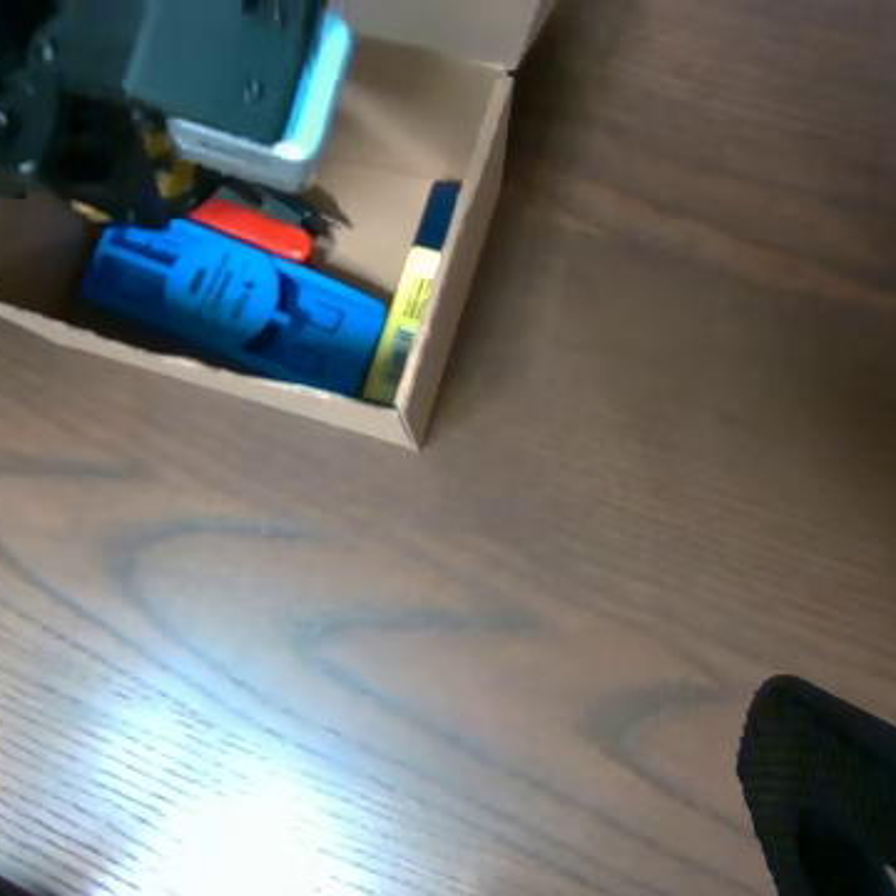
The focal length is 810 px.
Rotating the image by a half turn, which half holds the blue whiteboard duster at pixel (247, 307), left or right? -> right
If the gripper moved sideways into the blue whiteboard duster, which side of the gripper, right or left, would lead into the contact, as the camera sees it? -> left
